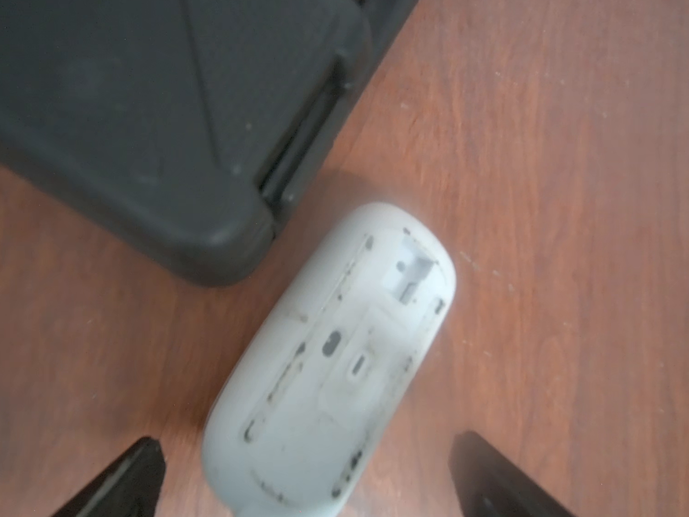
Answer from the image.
Query: Give me the depth of point [22, 452].
A: 9.1 cm
B: 4.8 cm
Result: A
Query: What's the depth of point [179, 286] in this frame?
A: 30.5 cm
B: 11.1 cm
C: 18.4 cm
Result: B
Query: Where along the depth axis is point [210, 369], counting from the camera?
A: 23.6 cm
B: 5.3 cm
C: 11.2 cm
D: 49.5 cm
Result: C
Query: How far back from the lens is point [677, 458]?
A: 29.7 cm
B: 18.3 cm
Result: B
Query: Tell me how far into the scene point [147, 397] sits, measured from the camera.
A: 16.9 cm
B: 10.4 cm
C: 44.0 cm
D: 27.2 cm
Result: B
Query: What's the spatial distance between point [585, 299] and point [573, 136]?
A: 13.5 cm
B: 8.2 cm
Result: B
Query: So how far away from us is point [573, 136] in this picture?
A: 8.8 cm
B: 18.3 cm
C: 12.7 cm
D: 26.4 cm
Result: B
